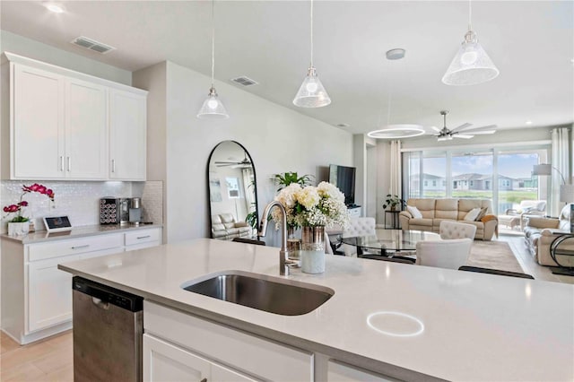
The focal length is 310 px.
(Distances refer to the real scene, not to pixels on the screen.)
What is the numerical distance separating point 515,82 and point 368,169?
591 cm

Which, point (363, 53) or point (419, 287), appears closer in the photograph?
point (419, 287)

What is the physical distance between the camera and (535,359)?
81 centimetres

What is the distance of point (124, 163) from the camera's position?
367cm

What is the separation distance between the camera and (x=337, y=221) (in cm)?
160

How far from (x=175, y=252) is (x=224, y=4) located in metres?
1.97

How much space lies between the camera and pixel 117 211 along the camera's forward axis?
372 cm

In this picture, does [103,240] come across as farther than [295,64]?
No

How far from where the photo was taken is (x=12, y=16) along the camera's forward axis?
2715 millimetres

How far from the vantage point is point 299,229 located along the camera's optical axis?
164 centimetres

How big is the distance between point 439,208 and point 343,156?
2953 millimetres

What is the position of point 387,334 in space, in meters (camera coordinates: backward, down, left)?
(-0.95, 0.43, -0.30)

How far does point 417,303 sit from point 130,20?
3127mm

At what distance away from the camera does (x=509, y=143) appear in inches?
326

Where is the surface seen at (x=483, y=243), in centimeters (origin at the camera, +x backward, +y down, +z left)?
(-704, 118, -442)

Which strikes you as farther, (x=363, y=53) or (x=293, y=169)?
(x=293, y=169)

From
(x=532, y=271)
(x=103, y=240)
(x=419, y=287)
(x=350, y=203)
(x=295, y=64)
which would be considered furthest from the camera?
(x=350, y=203)

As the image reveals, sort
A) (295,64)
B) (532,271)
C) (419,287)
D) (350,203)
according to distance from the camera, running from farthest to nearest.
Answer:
(350,203) > (532,271) > (295,64) > (419,287)

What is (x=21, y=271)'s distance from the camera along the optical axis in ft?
8.87

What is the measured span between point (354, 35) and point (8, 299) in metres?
4.08

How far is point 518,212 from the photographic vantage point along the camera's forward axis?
8.34 m

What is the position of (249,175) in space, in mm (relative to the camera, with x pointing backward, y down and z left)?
(-4816, -241, 571)

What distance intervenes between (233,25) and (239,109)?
1.91m
